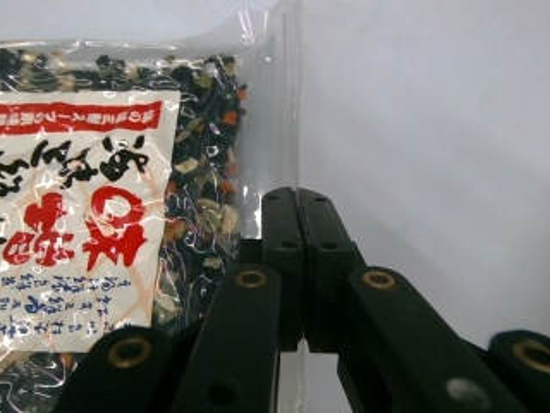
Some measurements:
Q1. The spot at pixel (341,140): less than 10 centimetres from camera?
Options: No | Yes
A1. No

Q2. Checking: how far is the spot at pixel (16,231) from the spot at pixel (435,233)?
Options: 15.6 centimetres | 7.6 centimetres
A2. 15.6 centimetres

Q3. Please report the distance between the lens and the spot at pixel (191,154).
Options: 14.1 centimetres | 8.0 centimetres | 24.9 centimetres
A3. 14.1 centimetres

